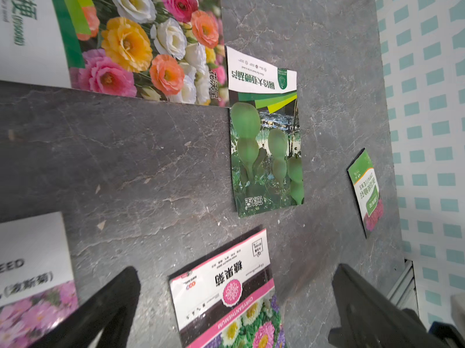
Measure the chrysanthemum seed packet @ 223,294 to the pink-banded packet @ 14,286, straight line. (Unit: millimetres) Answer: Approx. 151 millimetres
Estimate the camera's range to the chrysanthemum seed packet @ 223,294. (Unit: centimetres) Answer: Approx. 19.3 centimetres
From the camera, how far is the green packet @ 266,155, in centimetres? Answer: Approx. 24.1 centimetres
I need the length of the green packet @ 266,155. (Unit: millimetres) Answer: Approx. 177 millimetres
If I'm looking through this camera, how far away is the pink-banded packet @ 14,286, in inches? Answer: Approx. 4.4 inches
